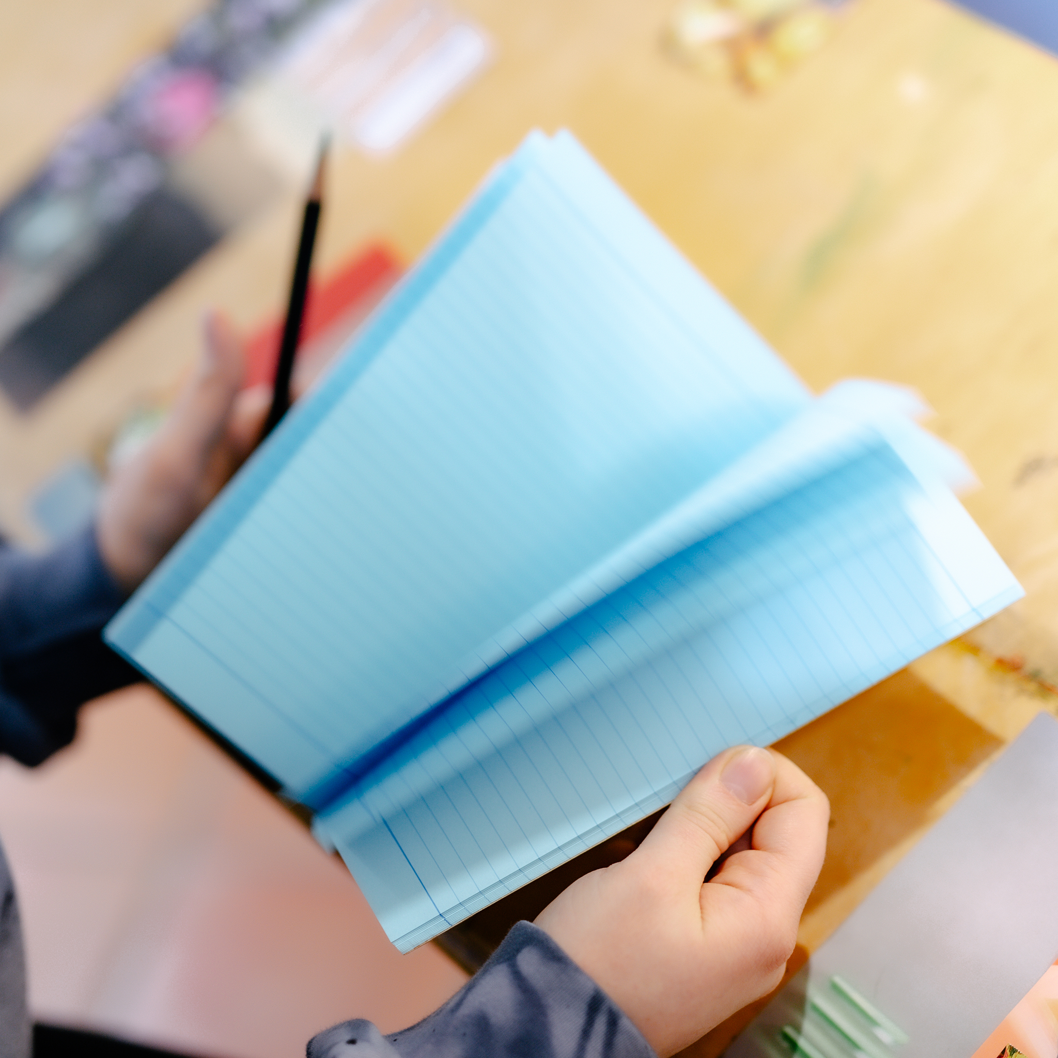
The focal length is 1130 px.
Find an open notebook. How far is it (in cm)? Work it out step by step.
Location: (551, 553)
Endpoints: (196, 711), (907, 393)
Size in pixels = √((907 - 196)² + (711 - 393)²) = 779 px
Physical size ≈ 22.5 cm
Distance from the camera = focal length · physical size / size in pixels = 1130 · 22.5 / 779 = 32.6 cm
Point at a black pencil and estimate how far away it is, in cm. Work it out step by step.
Location: (295, 300)
Endpoints: (263, 438), (325, 138)
Size in pixels = √((325 - 263)² + (438 - 138)²) = 306 px
Physical size ≈ 10.2 cm
Distance from the camera = focal length · physical size / size in pixels = 1130 · 10.2 / 306 = 37.7 cm
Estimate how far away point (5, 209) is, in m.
0.465
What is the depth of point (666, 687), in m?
0.304
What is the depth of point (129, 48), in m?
0.475
